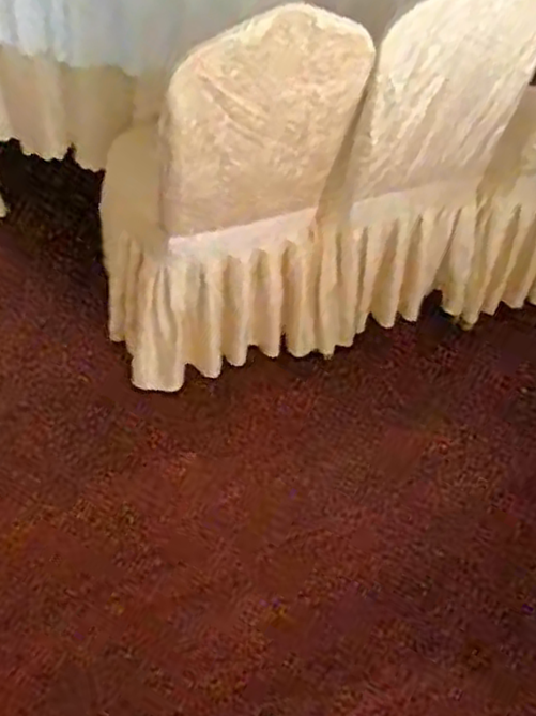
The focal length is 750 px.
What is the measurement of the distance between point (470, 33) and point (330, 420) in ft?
3.517

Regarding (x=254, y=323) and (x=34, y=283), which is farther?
(x=34, y=283)

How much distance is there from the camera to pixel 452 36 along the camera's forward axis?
158.2 cm

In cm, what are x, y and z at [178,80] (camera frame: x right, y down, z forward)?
(-16.3, -49.8, 138.5)

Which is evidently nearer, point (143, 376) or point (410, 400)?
point (143, 376)

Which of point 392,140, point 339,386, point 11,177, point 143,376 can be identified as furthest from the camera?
point 11,177

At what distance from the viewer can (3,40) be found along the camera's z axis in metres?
2.033

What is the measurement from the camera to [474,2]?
1532 millimetres

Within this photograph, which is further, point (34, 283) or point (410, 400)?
point (34, 283)

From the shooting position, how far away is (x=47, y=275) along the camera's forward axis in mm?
2522

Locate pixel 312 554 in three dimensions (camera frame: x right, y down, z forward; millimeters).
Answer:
(131, 574, 2146)

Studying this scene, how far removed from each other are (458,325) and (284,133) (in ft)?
3.112

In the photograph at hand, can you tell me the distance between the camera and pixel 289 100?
1.525 meters

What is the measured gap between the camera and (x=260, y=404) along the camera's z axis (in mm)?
2130

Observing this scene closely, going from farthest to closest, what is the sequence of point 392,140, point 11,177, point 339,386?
point 11,177, point 339,386, point 392,140

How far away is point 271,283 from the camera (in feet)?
6.346

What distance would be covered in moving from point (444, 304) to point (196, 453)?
83.8 centimetres

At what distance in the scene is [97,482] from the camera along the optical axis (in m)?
2.124

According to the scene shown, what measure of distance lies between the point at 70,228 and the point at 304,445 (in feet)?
3.413

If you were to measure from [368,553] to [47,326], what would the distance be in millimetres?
1319

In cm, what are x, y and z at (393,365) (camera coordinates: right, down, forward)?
(37.7, 2.5, 227.8)

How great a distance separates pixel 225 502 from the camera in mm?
2135

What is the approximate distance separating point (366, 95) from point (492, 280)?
0.808m
